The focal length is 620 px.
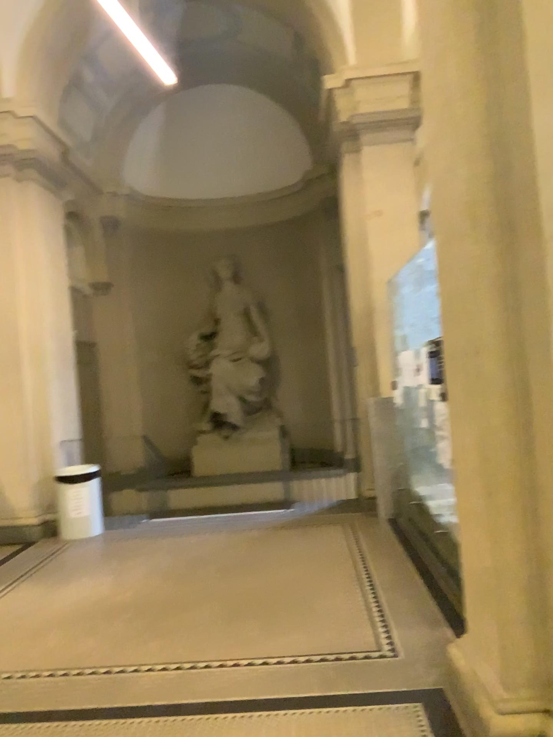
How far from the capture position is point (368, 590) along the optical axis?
4.28m

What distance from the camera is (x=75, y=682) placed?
3.29 meters

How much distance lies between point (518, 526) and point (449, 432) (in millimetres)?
438

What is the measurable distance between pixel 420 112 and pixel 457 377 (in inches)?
45.9

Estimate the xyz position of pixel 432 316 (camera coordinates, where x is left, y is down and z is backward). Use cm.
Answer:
(-73, -21, -288)

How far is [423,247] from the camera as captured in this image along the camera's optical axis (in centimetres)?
283

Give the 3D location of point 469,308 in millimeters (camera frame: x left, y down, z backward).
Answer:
(-757, -204, -2396)

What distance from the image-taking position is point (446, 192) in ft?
8.14

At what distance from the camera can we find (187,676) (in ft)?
10.8

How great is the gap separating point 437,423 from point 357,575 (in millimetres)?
1459

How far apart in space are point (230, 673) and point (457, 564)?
1466 mm

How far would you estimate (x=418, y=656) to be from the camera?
10.8ft

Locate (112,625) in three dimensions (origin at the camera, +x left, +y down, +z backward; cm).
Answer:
(106, 173, -402)

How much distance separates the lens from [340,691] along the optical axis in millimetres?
3006

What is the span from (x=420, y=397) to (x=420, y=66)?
2160 mm

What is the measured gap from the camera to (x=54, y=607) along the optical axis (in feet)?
14.4

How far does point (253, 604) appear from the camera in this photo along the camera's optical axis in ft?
13.7

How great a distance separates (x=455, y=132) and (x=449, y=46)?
0.34 meters
